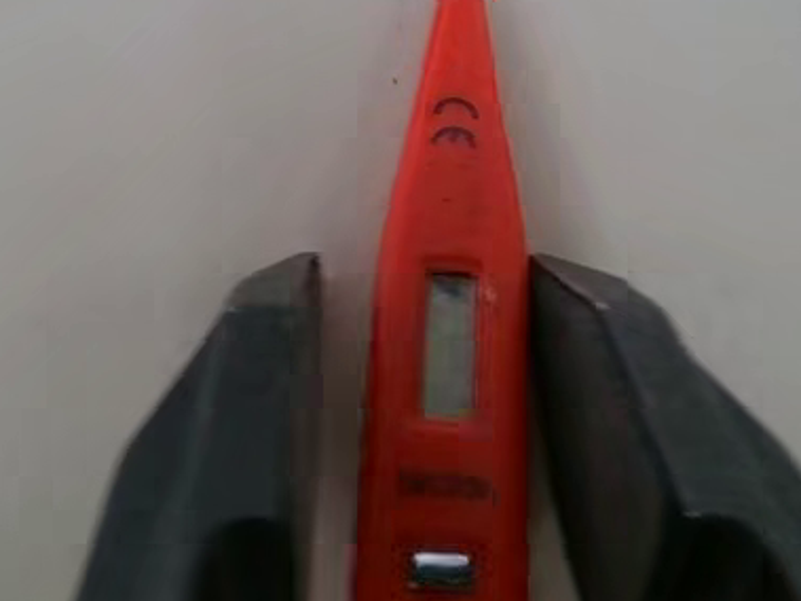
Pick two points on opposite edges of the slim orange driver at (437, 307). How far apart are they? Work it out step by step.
Physical span ≈ 1.7 cm
Edge pixels: (375, 304), (525, 313)
Span in the image = √((525 - 375)² + (313 - 304)²) = 150 px
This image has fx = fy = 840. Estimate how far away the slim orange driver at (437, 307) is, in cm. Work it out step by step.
Depth = focal length × physical span / span in the image = 840 × 1.7 / 150 = 9.5 cm
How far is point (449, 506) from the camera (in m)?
0.082
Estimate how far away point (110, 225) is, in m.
0.103
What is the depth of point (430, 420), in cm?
8.5
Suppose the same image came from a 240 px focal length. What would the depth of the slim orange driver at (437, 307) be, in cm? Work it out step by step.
Depth = focal length × physical span / span in the image = 240 × 1.7 / 150 = 2.7 cm
